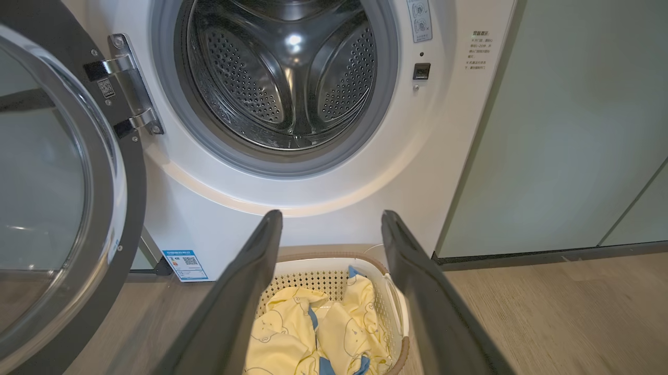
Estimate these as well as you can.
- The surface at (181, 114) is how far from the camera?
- 378 millimeters
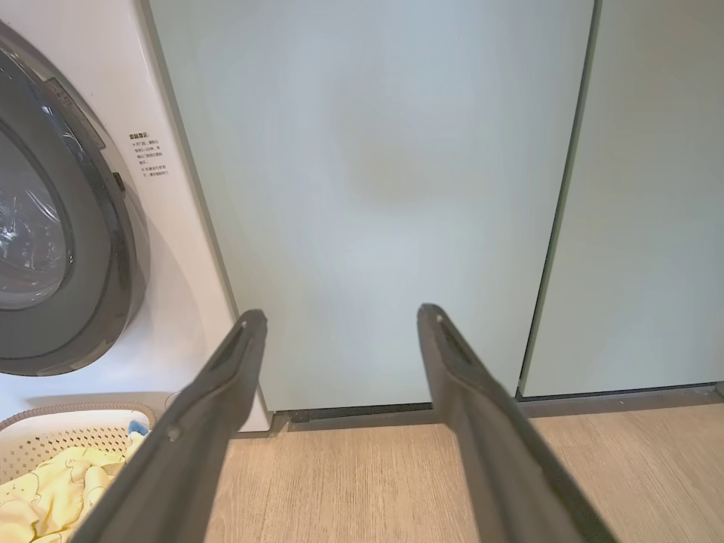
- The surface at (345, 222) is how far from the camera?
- 447 millimeters
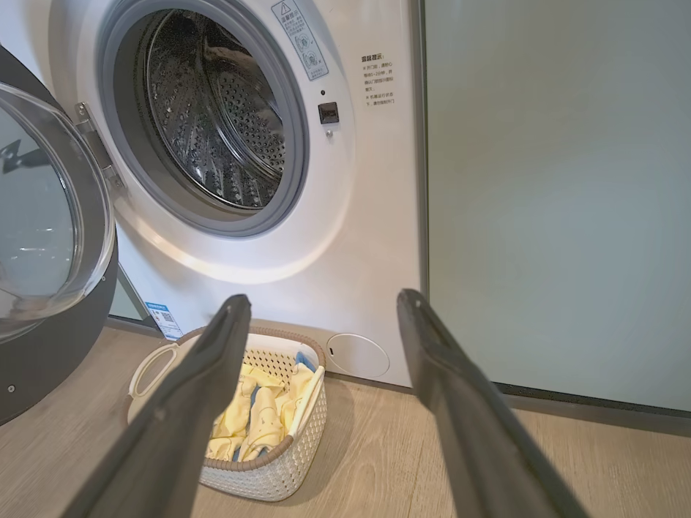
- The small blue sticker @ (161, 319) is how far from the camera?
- 786 millimeters
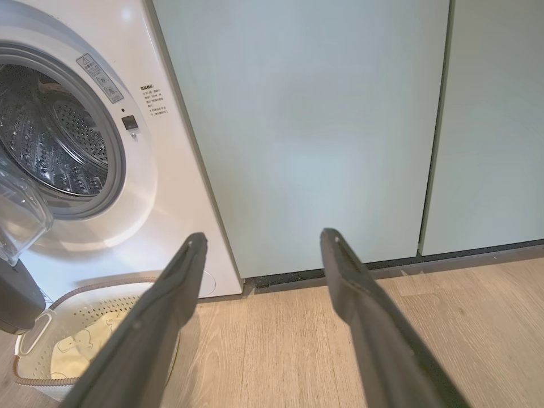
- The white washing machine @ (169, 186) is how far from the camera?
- 537 millimeters
